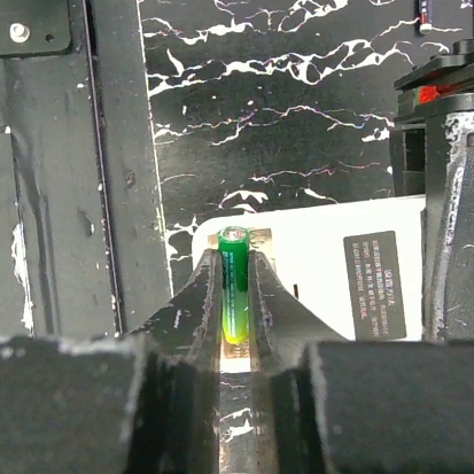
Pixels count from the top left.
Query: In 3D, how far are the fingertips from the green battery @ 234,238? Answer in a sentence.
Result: The gap is 1.2 centimetres.
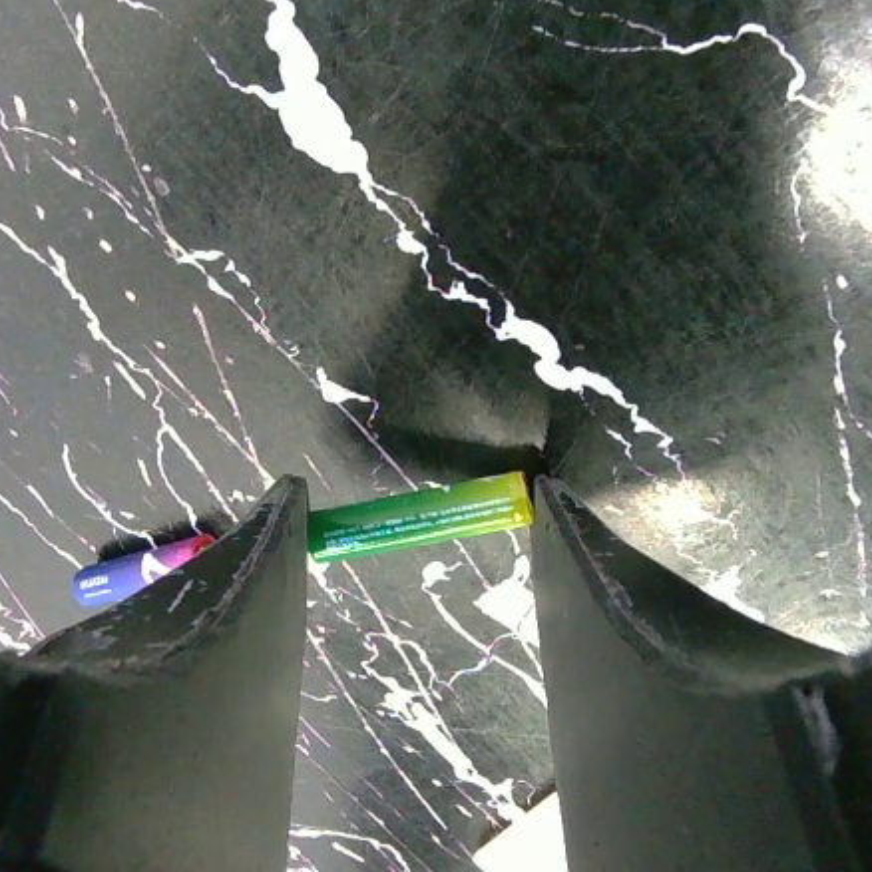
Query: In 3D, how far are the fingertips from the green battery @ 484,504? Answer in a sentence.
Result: The gap is 1.1 centimetres.
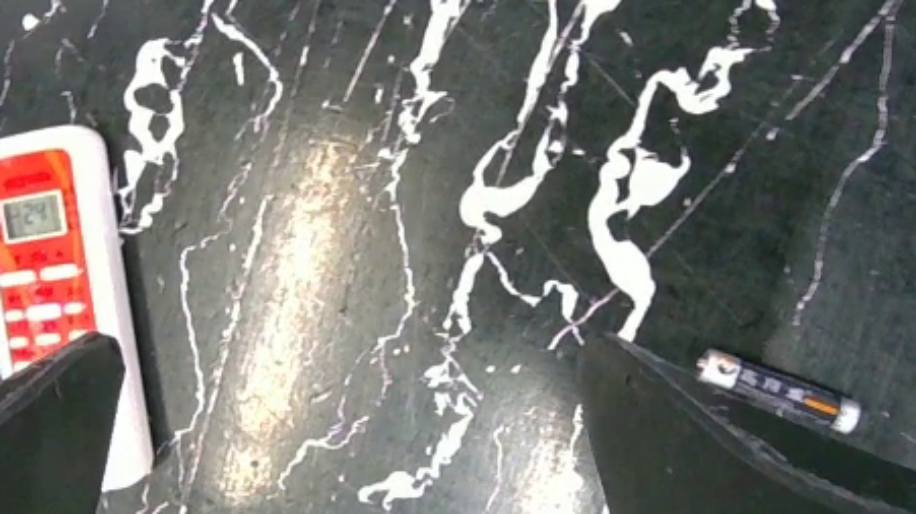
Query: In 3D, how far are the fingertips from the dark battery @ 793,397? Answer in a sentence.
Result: The gap is 14.7 centimetres.
